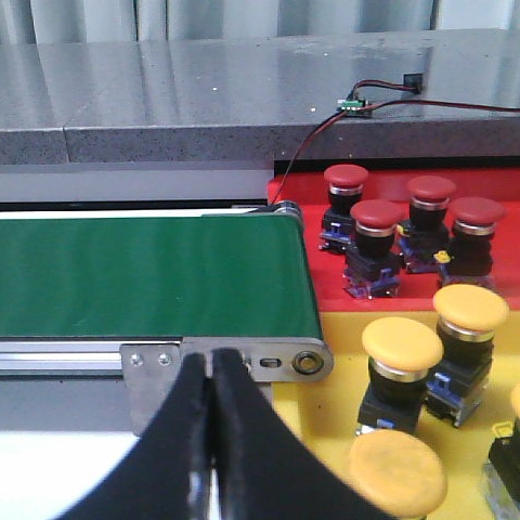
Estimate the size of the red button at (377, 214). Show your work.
Actual span ≈ 3.6 cm
Endpoints: (351, 214), (403, 214)
Span in the image = 403 - 351 = 52 px
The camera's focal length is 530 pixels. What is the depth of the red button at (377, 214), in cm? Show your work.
Depth = focal length · actual span / span in the image = 530 · 3.6 / 52 = 36.7 cm
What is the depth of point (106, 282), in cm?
34.4
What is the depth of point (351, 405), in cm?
33.2
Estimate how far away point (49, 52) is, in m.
0.96
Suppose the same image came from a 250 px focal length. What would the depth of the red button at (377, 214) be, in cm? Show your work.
Depth = focal length · actual span / span in the image = 250 · 3.6 / 52 = 17.3 cm
